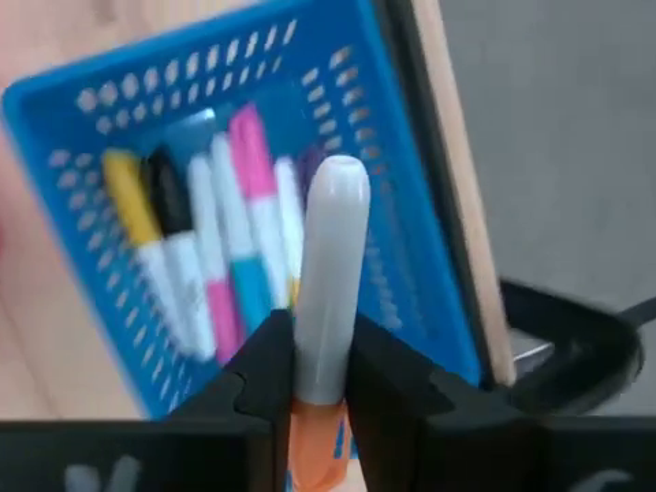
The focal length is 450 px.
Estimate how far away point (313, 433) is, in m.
0.089
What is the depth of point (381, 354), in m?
0.080
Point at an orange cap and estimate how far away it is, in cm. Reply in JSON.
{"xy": [317, 470], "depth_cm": 9.3}
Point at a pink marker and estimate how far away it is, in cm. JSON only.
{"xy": [250, 152], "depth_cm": 17.9}
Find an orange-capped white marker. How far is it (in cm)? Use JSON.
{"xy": [339, 197], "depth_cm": 7.4}
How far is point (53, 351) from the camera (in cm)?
18.4
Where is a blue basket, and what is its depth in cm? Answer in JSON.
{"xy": [295, 47], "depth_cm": 16.1}
